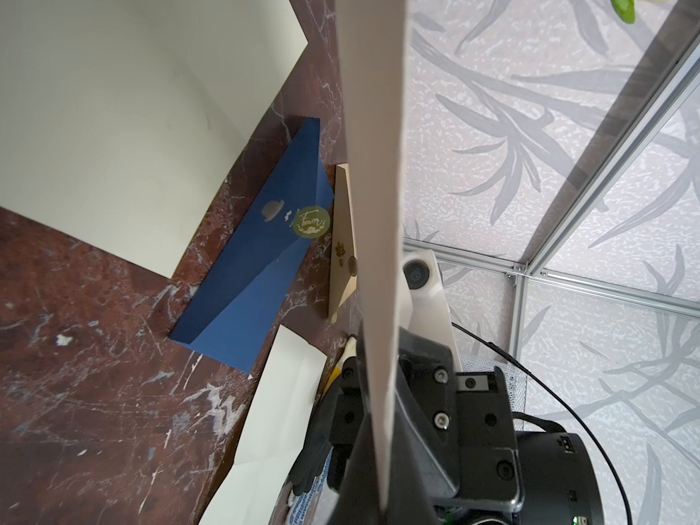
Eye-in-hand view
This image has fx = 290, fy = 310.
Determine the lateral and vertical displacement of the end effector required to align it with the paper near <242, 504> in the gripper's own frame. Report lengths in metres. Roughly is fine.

left 0.16, down 0.28

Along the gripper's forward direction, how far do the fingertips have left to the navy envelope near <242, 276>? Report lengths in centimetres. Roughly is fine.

12

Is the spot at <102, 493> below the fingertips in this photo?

yes

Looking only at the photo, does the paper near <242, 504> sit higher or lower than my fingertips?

lower

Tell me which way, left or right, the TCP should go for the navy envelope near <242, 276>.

left

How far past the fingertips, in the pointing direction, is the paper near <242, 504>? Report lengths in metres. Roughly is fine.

0.11

